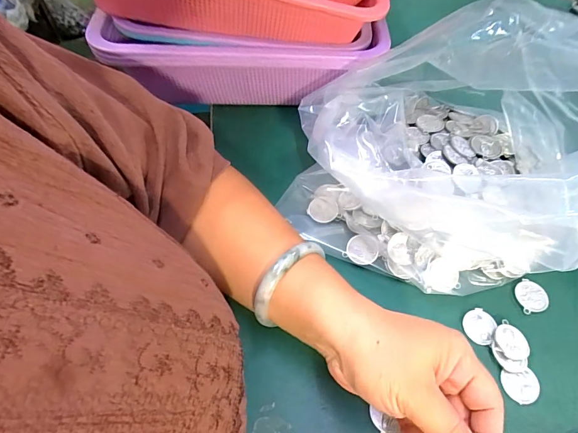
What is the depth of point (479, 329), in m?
0.31
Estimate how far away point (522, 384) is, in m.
0.29
